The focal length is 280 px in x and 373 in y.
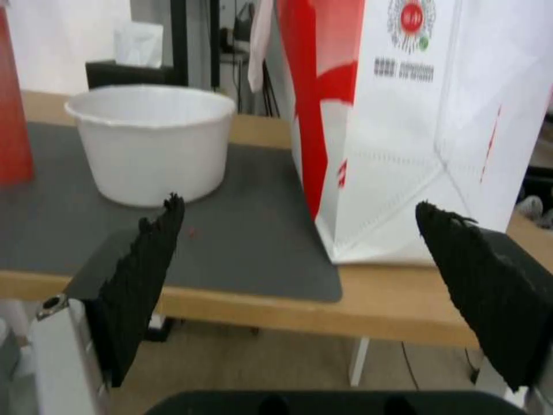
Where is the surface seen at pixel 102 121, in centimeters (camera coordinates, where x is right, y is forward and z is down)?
(-19.6, 31.1, -7.1)

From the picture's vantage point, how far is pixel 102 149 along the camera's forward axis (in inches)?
13.00

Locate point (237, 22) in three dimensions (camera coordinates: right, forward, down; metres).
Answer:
(-0.343, 2.369, -1.177)

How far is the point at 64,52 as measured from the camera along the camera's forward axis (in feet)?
2.745

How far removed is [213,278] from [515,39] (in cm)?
31.8

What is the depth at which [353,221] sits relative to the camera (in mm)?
288

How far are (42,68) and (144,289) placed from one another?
107.9 cm

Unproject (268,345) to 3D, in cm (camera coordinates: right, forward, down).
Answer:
(-3.9, 127.8, 47.8)

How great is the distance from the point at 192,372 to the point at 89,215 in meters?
0.939

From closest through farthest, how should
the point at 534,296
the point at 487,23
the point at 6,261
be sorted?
the point at 534,296, the point at 487,23, the point at 6,261

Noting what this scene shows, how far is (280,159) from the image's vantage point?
0.566 metres

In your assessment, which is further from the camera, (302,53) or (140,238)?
(302,53)

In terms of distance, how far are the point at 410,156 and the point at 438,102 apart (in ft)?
0.140

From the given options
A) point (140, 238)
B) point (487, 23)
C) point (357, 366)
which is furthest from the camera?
point (357, 366)

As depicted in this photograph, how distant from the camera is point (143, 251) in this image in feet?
0.300

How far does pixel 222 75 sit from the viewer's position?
6.005 feet

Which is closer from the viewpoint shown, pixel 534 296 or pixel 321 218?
pixel 534 296

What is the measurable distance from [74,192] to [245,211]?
251 mm

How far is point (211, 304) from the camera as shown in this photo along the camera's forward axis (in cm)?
25.7

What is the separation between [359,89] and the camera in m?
0.254

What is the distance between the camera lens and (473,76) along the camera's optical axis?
24.8cm

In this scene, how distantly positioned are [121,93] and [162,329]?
0.988 metres

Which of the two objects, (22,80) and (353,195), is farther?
(22,80)
